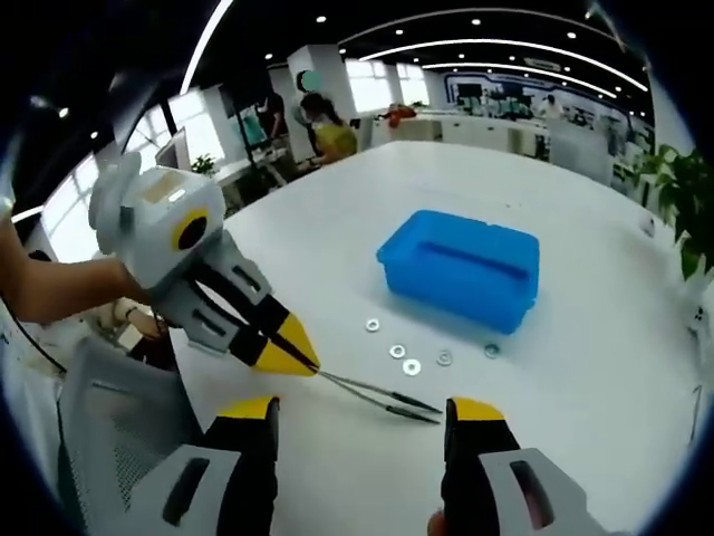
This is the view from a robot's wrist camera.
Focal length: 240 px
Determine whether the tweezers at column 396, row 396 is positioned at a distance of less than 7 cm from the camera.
No
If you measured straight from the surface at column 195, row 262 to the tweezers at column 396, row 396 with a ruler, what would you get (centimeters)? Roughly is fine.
19 cm
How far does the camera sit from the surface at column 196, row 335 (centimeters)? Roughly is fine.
13 cm
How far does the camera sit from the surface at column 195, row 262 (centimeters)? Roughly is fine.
14 cm
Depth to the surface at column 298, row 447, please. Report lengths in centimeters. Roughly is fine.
16 cm
